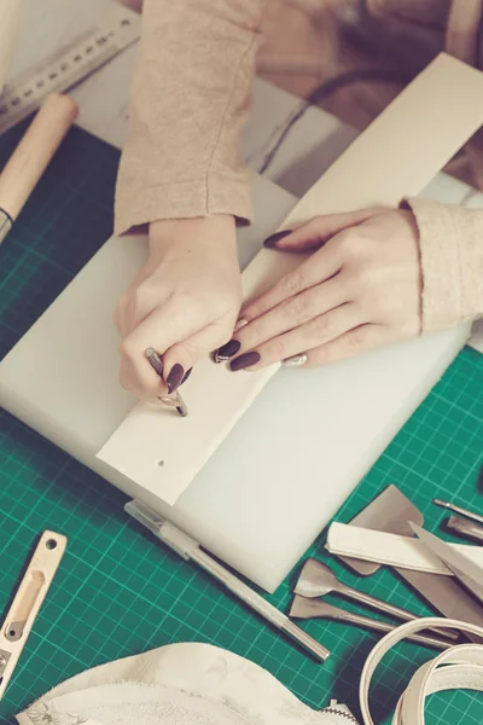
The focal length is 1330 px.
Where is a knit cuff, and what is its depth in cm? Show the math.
Location: (182, 201)
Opposite edges: (115, 208), (249, 193)
Size in pixels = √((249 - 115)² + (208 - 193)²) = 135 px
True size ≈ 8.9 cm
Distance from the camera = focal length · true size / size in pixels = 1330 · 8.9 / 135 = 87.7 cm
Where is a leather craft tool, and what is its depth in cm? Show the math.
Location: (221, 576)
Opposite edges: (129, 502), (327, 656)
Size in pixels = √((327 - 129)² + (656 - 502)²) = 251 px
True size ≈ 17.0 cm
Distance from the camera = focal length · true size / size in pixels = 1330 · 17.0 / 251 = 90.1 cm
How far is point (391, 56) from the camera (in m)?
1.015
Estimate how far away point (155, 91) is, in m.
0.896
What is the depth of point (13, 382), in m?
0.894
